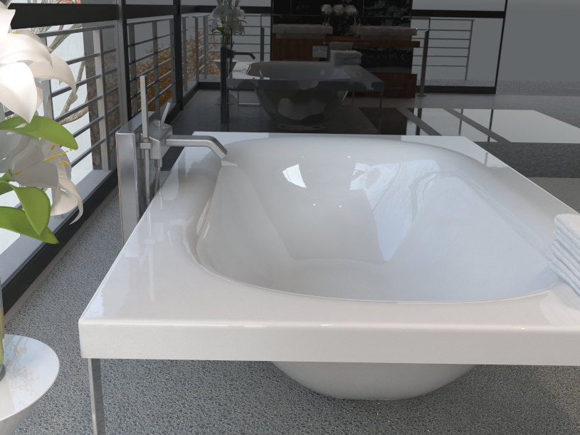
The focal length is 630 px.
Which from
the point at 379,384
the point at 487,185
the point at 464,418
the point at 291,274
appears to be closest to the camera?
the point at 379,384

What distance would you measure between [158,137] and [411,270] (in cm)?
116

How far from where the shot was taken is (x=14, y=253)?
13.1ft

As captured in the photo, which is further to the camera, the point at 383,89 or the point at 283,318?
the point at 383,89

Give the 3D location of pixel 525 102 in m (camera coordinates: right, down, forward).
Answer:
(1.57, -0.77, 4.25)

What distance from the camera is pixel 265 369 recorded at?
1.99 m

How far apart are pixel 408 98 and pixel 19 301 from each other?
2.81 meters

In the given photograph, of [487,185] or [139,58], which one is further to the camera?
[139,58]

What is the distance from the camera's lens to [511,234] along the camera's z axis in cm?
199

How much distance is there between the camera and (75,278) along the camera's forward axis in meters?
2.61

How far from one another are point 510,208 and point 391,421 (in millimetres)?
803

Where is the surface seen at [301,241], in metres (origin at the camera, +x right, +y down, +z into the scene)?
(0.05, 0.11, 2.84)

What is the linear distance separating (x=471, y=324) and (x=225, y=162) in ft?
5.12

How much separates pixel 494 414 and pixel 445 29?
2.91 m

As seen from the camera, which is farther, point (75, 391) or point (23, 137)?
point (75, 391)

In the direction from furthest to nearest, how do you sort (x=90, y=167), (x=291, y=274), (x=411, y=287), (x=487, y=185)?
(x=90, y=167) > (x=291, y=274) > (x=411, y=287) > (x=487, y=185)

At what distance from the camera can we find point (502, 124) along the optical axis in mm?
4287

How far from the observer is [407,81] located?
164 inches

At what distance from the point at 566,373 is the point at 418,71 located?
257 centimetres

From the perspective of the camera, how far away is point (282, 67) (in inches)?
162

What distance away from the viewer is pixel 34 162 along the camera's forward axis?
945 mm

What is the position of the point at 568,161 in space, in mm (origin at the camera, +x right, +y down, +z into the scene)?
(1907, -381, 4385)

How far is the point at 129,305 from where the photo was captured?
4.21 feet
